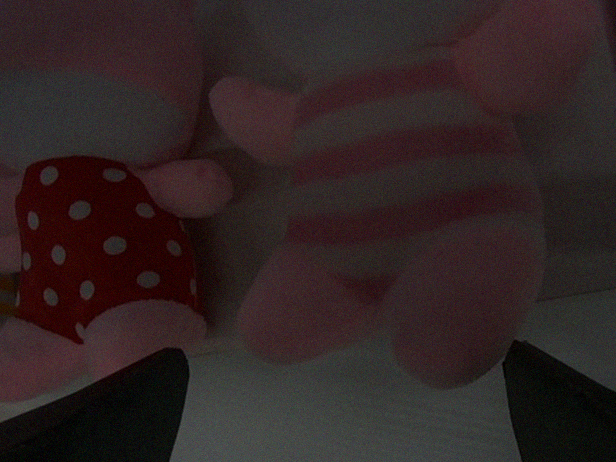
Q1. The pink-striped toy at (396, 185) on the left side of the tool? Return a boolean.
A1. False

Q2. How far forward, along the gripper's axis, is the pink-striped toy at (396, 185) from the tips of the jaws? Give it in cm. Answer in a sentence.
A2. Projected onto the approach axis, the distance from the fingertips to the pink-striped toy at (396, 185) comes to 3.1 cm.

